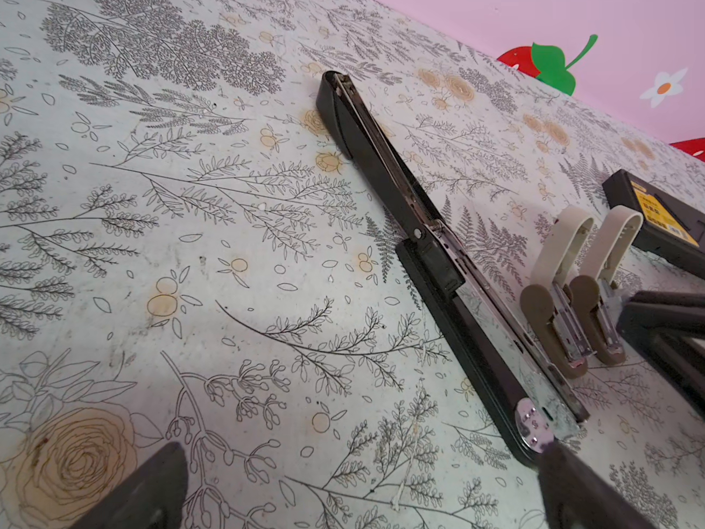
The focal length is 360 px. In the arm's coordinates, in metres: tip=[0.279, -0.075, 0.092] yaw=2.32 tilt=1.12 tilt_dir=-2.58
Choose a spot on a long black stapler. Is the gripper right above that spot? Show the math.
Long black stapler: at (518, 381)
Where the gripper would land: (288, 493)
Error right in the image: about 0.125 m
Error up in the image: about 0.053 m
Image right, in the arm's axes = (cos(yaw), sin(yaw)) = (cos(2.32), sin(2.32)) = (-0.681, 0.732)
Image up, in the arm's axes = (-sin(yaw), cos(yaw)) = (-0.732, -0.681)
Move = error right * image right + error up * image up = 0.125 * (-0.681, 0.732) + 0.053 * (-0.732, -0.681) = (-0.124, 0.055) m
New position = tip + move = (0.279, -0.075) + (-0.124, 0.055) = (0.155, -0.020) m
Length of the move = sqrt((-0.124)^2 + 0.055^2) = 0.136 m
Lined up (within 0.02 m)? 0.136 >= 0.02, so no
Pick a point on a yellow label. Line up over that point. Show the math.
Yellow label: at (655, 213)
Where the gripper would land: (288, 493)
Error right in the image: about 0.367 m
Error up in the image: about 0.248 m
Image right, in the arm's axes = (cos(yaw), sin(yaw)) = (cos(2.32), sin(2.32)) = (-0.681, 0.732)
Image up, in the arm's axes = (-sin(yaw), cos(yaw)) = (-0.732, -0.681)
Move = error right * image right + error up * image up = 0.367 * (-0.681, 0.732) + 0.248 * (-0.732, -0.681) = (-0.431, 0.100) m
New position = tip + move = (0.279, -0.075) + (-0.431, 0.100) = (-0.152, 0.025) m
Length of the move = sqrt((-0.431)^2 + 0.100^2) = 0.442 m
Lined up before the move (within 0.02 m)? 0.442 >= 0.02, so no
